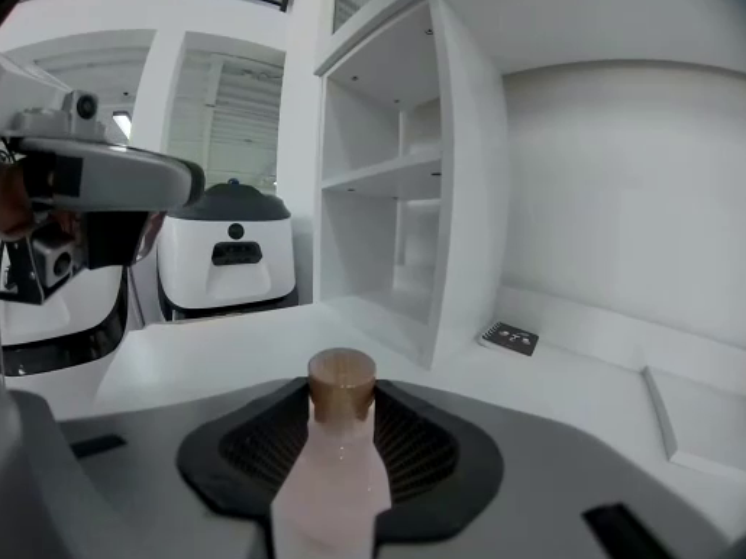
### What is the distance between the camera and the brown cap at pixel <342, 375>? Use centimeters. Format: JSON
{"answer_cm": 9.3}

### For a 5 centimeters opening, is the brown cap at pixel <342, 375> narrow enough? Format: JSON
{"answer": true}

